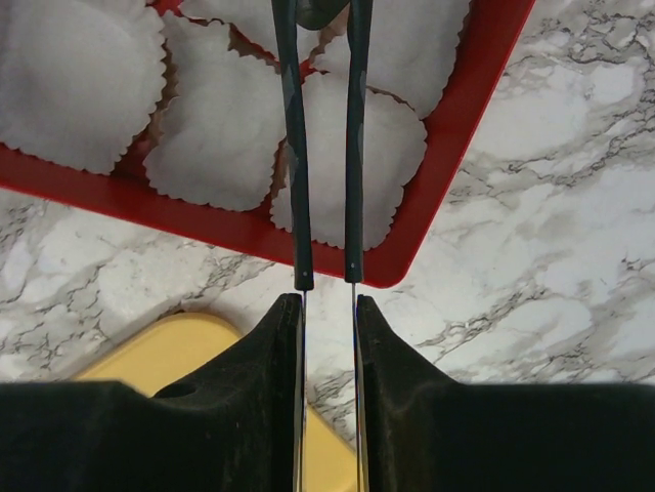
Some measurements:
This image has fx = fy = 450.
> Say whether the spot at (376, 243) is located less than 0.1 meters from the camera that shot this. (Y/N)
N
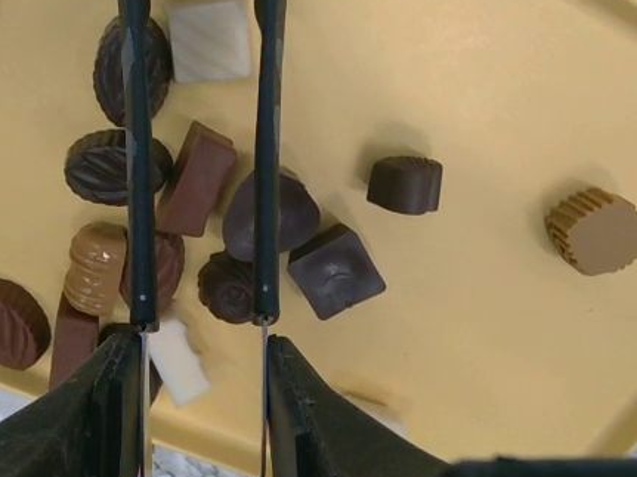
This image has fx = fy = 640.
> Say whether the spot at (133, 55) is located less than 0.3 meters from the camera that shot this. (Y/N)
Y
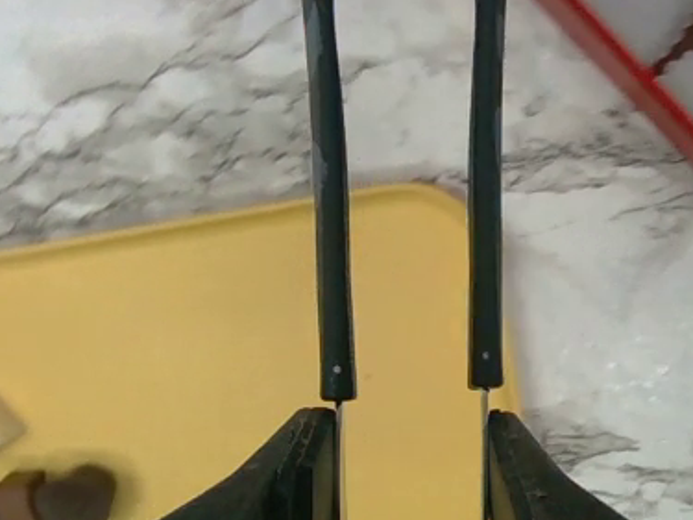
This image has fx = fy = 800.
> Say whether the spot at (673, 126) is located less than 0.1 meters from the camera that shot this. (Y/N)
N
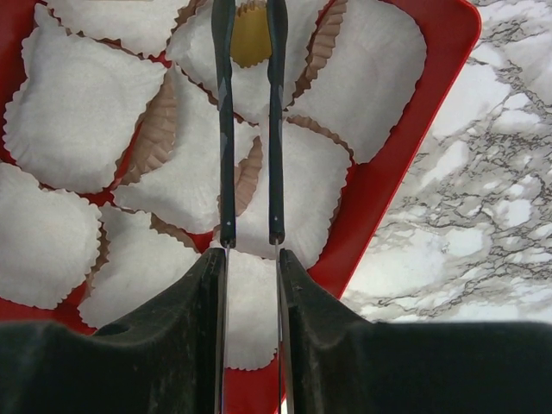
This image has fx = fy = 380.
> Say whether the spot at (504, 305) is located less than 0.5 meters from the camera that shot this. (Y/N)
Y
